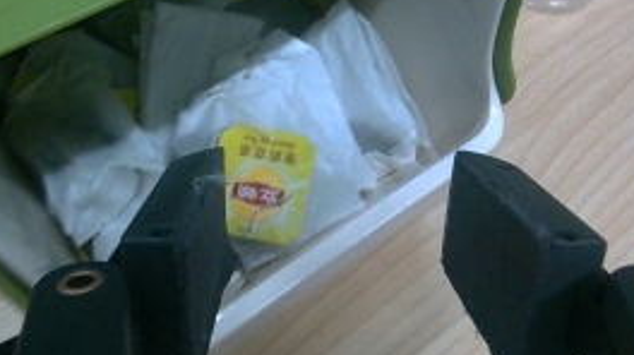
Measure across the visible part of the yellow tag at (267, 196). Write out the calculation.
Physical span: about 3.1 cm
Edge pixels: (267, 133), (267, 241)
Apparent span = 241 - 133 = 108 px
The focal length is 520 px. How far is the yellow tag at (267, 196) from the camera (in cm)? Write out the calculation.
Depth = focal length * physical span / apparent span = 520 * 3.1 / 108 = 14.9 cm
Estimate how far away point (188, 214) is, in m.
0.079
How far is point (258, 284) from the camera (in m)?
0.132
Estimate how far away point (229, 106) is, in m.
0.157
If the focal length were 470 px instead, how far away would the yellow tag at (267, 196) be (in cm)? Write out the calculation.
Depth = focal length * physical span / apparent span = 470 * 3.1 / 108 = 13.5 cm
